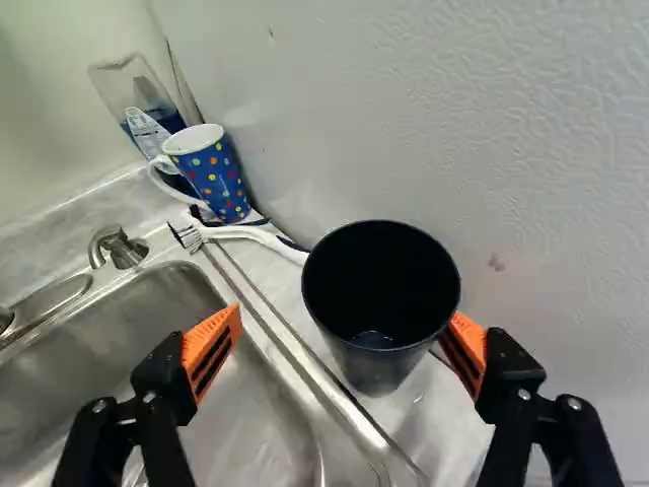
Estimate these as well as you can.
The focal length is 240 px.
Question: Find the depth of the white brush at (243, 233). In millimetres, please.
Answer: 388 millimetres

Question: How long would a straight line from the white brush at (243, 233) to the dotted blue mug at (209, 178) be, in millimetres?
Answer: 95 millimetres

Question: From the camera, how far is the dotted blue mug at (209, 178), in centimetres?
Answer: 35.8 centimetres

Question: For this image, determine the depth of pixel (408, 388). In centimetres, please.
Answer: 24.5 centimetres

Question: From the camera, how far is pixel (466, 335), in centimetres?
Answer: 12.6 centimetres

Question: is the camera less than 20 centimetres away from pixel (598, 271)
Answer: yes

